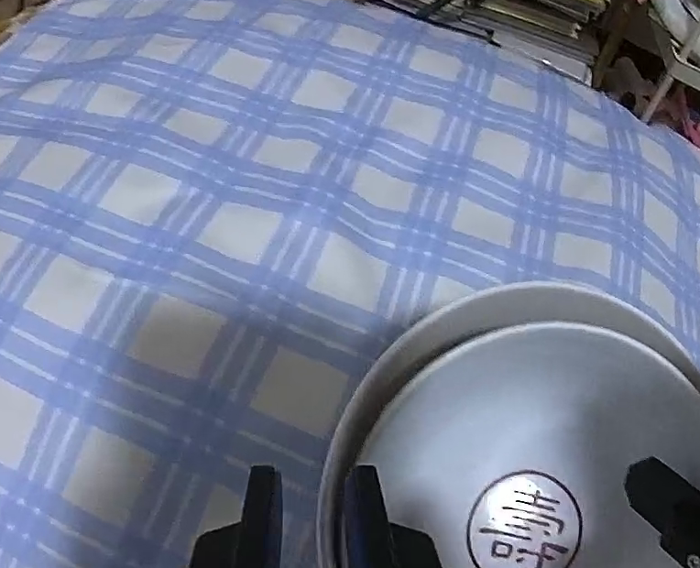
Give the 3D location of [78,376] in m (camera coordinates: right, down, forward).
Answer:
(-0.101, 0.033, 0.191)

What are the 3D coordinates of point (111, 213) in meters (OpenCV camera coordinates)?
(-0.104, -0.033, 0.232)

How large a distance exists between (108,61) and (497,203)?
0.23 meters

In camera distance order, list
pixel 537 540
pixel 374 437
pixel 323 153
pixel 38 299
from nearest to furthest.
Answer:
1. pixel 374 437
2. pixel 537 540
3. pixel 38 299
4. pixel 323 153

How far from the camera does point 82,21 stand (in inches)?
13.25

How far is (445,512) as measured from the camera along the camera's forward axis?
16.2 centimetres

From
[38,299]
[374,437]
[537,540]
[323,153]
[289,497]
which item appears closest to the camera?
[374,437]

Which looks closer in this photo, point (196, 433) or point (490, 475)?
point (490, 475)

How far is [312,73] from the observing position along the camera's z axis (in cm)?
30.6

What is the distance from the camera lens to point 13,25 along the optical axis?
348 millimetres

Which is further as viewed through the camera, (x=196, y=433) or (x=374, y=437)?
(x=196, y=433)

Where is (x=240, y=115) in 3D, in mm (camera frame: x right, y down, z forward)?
(-55, -87, 280)

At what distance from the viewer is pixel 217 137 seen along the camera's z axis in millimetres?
269

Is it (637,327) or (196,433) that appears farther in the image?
(196,433)

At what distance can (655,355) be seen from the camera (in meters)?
0.15

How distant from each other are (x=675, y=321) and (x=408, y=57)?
213 millimetres

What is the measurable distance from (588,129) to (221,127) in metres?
0.22

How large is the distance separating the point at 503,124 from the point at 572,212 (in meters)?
0.07

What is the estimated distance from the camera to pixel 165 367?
199 millimetres

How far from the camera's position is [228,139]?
0.27 meters

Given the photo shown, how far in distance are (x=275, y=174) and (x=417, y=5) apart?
0.78 metres

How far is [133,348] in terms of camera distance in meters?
0.20
